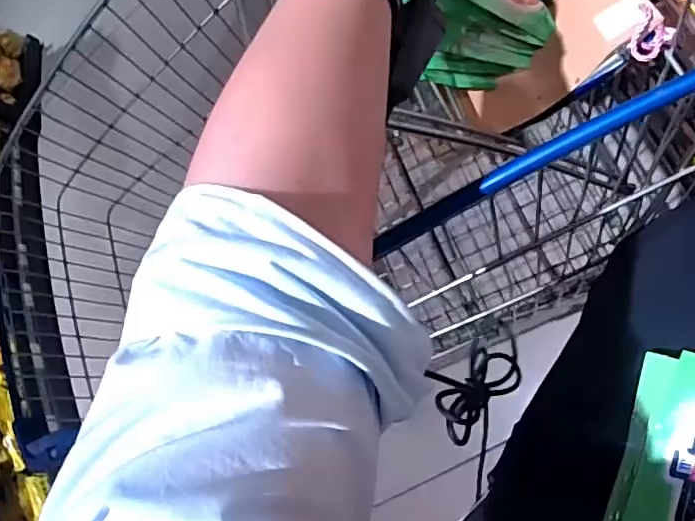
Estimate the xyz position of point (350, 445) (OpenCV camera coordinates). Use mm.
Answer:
(-1, 57, 187)

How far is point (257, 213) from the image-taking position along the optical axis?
196 millimetres

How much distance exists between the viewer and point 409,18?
1.067 ft

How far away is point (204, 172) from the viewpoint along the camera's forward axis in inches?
8.46

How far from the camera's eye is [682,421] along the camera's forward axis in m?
0.30

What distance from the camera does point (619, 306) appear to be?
1.281 feet

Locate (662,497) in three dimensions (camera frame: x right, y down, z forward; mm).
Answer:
(172, 137, 297)

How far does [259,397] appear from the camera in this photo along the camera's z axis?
0.16 meters

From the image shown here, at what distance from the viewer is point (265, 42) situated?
0.24 meters

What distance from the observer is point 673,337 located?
13.64 inches

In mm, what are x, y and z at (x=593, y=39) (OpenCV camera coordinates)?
(175, -171, 418)

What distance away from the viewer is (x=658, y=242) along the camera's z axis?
38.7 cm
